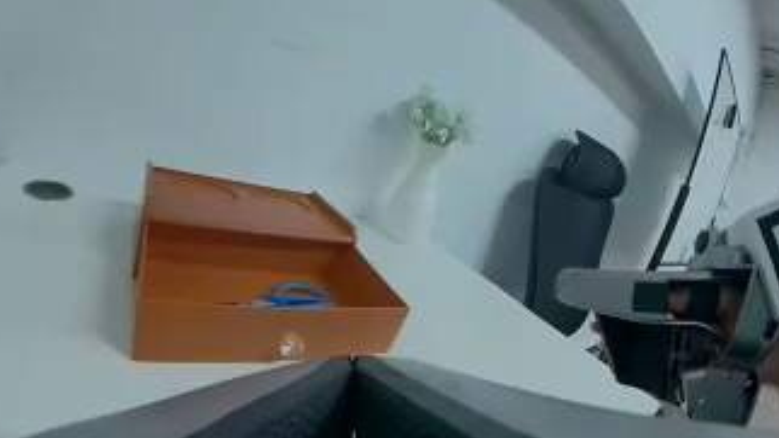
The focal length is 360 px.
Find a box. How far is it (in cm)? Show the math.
Pixel: (221, 245)
Endpoints: (136, 263), (378, 277)
Span in the image = sqrt((378 - 136)^2 + (277 - 263)^2) = 242 px
Physical span: about 28.4 cm
Depth = focal length * physical span / span in the image = 360 * 28.4 / 242 = 42.2 cm
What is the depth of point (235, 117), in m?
0.651
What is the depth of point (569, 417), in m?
0.062
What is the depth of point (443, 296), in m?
0.584
